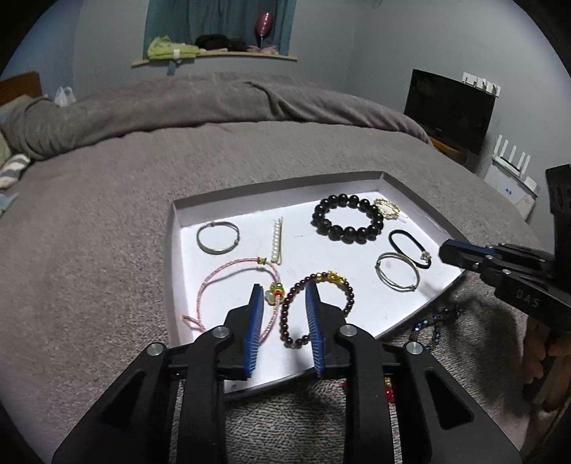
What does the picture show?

Black grippers reach towards a white tray of bracelets and other small accessories on a bed with a grey cover, with more beaded items lying beside the tray.

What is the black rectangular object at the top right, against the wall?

It looks like a TV or monitor screen.

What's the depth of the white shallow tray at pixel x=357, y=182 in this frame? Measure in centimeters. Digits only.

29.2

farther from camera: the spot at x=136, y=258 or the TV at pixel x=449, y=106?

TV at pixel x=449, y=106

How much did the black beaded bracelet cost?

I can't tell its price from the photo.

